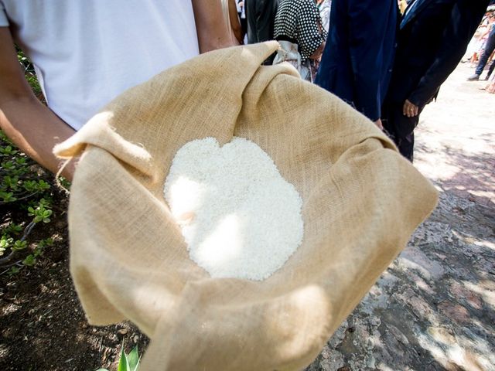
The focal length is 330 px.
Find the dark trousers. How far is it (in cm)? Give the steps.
Position in the image: (400, 127)
Opposite edges: (390, 102), (411, 161)
Apparent size = √((411 − 390)² + (161 − 102)²) = 63 px
Actual size ≈ 42.0 cm
Distance from the camera = focal length × actual size / apparent size = 330 × 42.0 / 63 = 220.0 cm
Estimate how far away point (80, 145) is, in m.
0.875
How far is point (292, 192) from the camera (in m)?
1.045
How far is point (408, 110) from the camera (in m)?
2.066
